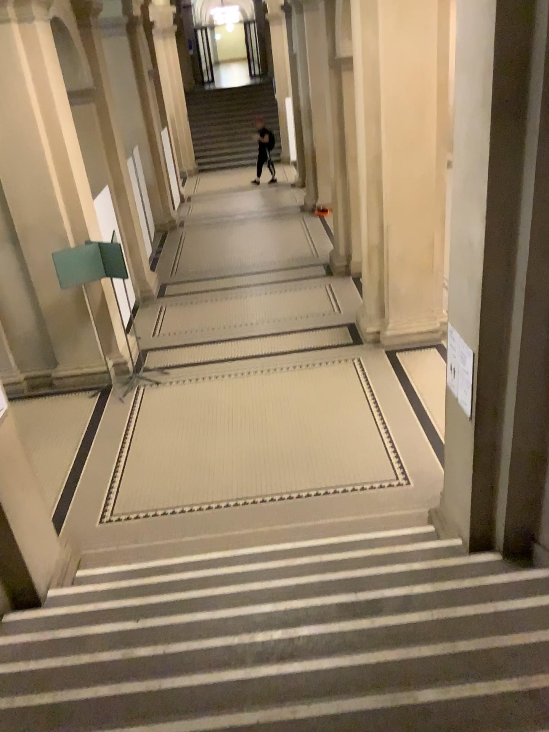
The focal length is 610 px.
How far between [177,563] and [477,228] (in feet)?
10.3

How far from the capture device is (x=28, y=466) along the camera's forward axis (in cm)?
419

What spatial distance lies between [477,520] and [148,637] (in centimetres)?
214

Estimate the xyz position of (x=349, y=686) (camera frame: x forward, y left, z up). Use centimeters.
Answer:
(263, -33, -142)

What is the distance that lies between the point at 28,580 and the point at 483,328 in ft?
10.7

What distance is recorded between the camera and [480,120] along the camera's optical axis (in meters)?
2.97

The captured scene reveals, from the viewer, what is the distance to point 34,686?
2941 mm

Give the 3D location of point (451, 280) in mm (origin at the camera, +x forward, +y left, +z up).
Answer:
(3590, -1054, 459)

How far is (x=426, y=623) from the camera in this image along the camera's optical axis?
3.10 m

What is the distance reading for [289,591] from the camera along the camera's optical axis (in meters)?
3.75

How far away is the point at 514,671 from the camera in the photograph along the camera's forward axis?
2621 millimetres

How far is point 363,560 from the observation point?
13.7 feet

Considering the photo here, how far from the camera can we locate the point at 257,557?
4.48 meters

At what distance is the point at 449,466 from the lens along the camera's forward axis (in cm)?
406

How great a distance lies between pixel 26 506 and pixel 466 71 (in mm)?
3601

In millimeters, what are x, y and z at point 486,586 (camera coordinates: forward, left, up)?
(3504, -1227, -1315)
